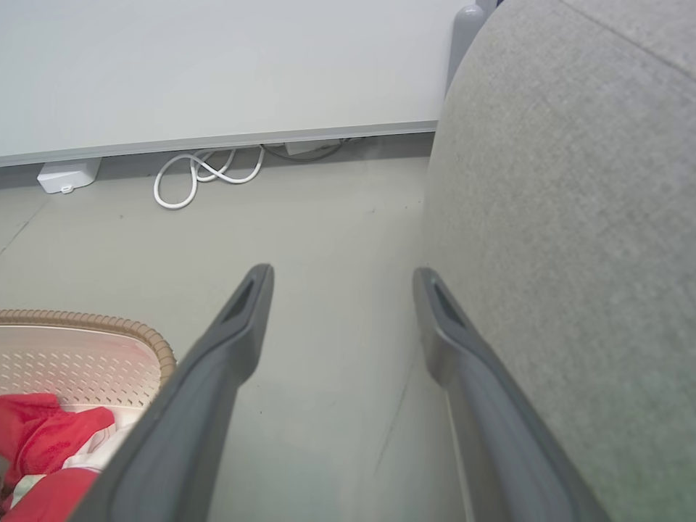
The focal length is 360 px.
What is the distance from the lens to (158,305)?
47.0cm

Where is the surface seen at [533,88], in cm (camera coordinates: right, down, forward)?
(7.9, -7.4, 14.9)

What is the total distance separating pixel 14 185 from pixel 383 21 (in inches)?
30.10

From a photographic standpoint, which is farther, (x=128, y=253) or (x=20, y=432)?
(x=128, y=253)

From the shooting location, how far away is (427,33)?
483 millimetres

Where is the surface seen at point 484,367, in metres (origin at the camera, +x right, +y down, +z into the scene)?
(0.027, 0.021, 0.069)

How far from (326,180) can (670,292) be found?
1.880ft

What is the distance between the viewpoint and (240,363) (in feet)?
0.267

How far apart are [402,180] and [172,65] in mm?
391

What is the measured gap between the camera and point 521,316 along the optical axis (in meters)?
0.134

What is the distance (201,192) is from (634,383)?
648mm

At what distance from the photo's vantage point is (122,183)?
25.90 inches

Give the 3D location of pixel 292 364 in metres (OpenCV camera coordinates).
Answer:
(-0.064, 0.118, 0.406)

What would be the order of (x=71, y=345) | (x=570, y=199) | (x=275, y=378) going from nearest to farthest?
(x=570, y=199) < (x=71, y=345) < (x=275, y=378)

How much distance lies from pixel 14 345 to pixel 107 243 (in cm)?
29.2

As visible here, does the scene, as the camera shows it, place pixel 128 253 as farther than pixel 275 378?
Yes

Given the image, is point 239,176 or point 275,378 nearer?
point 275,378

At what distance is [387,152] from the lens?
666 millimetres

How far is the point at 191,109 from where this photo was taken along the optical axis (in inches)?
21.81

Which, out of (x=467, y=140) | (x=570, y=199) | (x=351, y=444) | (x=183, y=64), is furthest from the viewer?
(x=183, y=64)

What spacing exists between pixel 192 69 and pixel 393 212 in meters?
0.365

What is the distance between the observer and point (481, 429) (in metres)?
0.061

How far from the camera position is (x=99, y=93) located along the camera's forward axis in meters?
0.529
